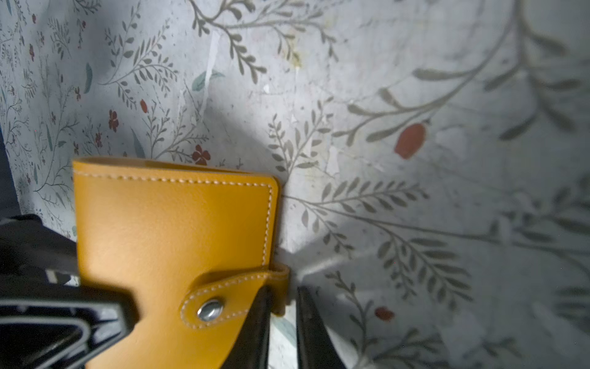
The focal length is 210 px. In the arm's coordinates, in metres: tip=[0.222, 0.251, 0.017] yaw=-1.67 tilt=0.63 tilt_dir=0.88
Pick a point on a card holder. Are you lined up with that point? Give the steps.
Card holder: pixel (173, 229)
Spot straight below the gripper: (283, 297)
Error right in the image ≈ -0.030 m
Error up in the image ≈ 0.034 m
Image right, in the arm's axes = (cos(yaw), sin(yaw)) = (cos(-1.67), sin(-1.67)) = (-0.099, -0.995)
Image up, in the arm's axes = (-sin(yaw), cos(yaw)) = (0.995, -0.099)
Move = error right × image right + error up × image up = -0.030 × (-0.099, -0.995) + 0.034 × (0.995, -0.099) = (0.037, 0.026) m
Goal = tip + move = (0.222, 0.251) + (0.037, 0.026) = (0.259, 0.277) m
Length of the move = √(0.037² + 0.026²) = 0.045 m
Lined up (within 0.02 m)? 0.045 ≥ 0.02, so no
